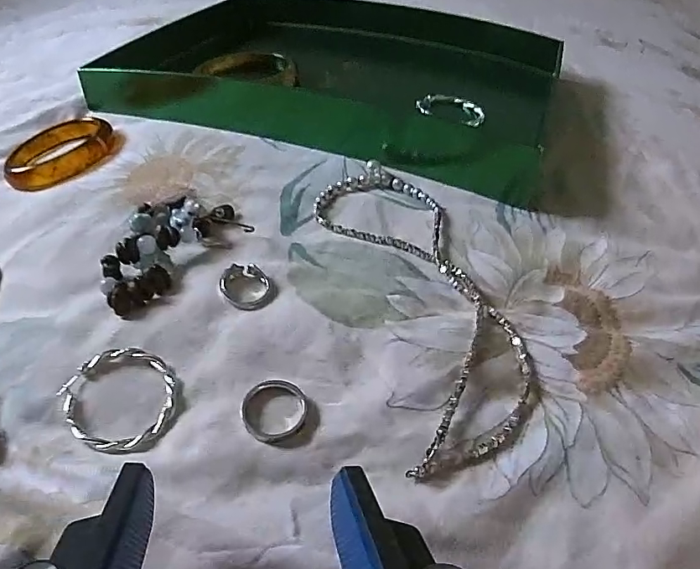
(1) Please tell me the depth of the point at column 34, row 185 as seen from the camera. (in inches)
Solution: 10.0 in.
(2) What's the camera depth reading for the point at column 261, row 402 in inches?
Solution: 6.2 in.
(3) Is the point at column 589, row 404 farther from the camera than the point at column 541, row 562, or is it the other way around?
Solution: The point at column 589, row 404.
(4) What's the 3D distance the point at column 42, row 475 to the point at column 261, row 402 in inches?
Solution: 2.9 in.
(5) Would you say the point at column 210, row 320 sits under 3 in away from the camera? True or false?
Solution: False.
(6) What's the range from the camera to the point at column 42, row 475 in inches?
Solution: 5.2 in.
